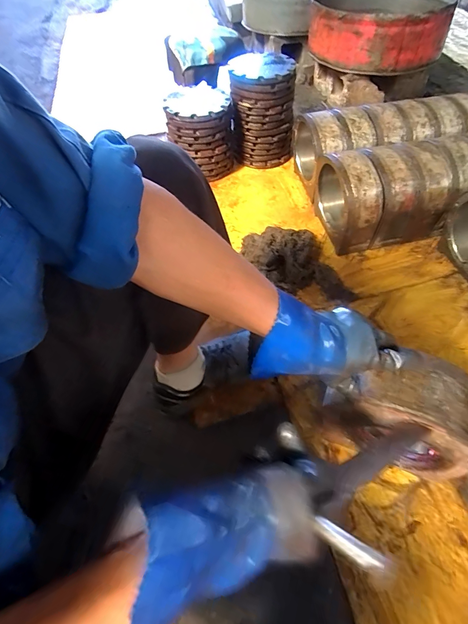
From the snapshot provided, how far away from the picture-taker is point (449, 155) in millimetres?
758

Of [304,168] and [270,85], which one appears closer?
[270,85]

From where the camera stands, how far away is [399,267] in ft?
2.905

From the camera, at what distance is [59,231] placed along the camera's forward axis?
0.265 m

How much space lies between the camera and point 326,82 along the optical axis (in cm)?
135.9

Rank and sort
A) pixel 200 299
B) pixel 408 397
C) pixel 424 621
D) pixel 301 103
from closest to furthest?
pixel 200 299
pixel 408 397
pixel 424 621
pixel 301 103

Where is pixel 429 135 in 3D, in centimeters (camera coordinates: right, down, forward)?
(57.1, -51.9, 87.2)

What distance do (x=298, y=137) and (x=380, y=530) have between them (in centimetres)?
99.8

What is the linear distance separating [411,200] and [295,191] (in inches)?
16.21

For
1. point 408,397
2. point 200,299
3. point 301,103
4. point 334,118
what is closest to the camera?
point 200,299

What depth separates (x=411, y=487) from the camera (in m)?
0.624

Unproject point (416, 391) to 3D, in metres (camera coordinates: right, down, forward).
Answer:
(0.247, 0.099, 0.462)

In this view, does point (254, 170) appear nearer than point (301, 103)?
Yes

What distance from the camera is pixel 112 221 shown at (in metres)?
0.278

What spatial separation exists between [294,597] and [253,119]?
3.711 ft

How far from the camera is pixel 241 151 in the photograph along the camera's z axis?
3.748 ft

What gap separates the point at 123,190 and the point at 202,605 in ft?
2.042

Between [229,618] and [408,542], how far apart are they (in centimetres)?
29.2

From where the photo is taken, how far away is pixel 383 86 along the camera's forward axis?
1171mm

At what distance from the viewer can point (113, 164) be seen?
0.271m

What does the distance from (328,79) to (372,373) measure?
4.677 feet

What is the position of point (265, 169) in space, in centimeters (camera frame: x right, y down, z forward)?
(11.6, -52.9, 116.1)

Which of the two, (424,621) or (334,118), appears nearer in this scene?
(424,621)
